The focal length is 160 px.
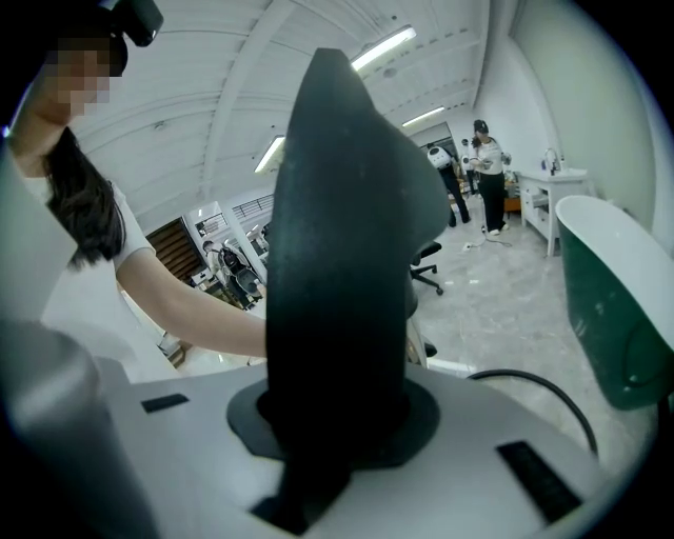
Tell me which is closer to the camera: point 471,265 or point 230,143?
point 471,265

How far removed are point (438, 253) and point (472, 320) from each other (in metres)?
1.20

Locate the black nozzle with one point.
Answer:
(343, 262)

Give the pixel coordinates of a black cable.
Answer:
[548, 385]

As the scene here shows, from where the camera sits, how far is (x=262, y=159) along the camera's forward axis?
2.48 metres

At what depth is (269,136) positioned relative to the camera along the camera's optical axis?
7.437 feet

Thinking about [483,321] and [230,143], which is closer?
[483,321]

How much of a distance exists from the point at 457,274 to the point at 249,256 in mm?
4143

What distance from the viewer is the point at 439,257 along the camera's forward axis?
5.918ft

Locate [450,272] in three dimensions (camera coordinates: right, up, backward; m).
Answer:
(1.177, -0.001, -1.477)

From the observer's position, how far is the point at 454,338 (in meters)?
0.89

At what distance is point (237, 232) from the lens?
3.46 meters

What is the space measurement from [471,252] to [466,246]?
7.02 inches

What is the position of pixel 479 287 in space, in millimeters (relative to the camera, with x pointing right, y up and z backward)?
(1223, -138, -1110)

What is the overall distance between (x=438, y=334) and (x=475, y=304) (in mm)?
407

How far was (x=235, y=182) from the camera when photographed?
10.428 feet

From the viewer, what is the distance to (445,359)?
80.3 cm

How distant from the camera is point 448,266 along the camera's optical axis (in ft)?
5.16
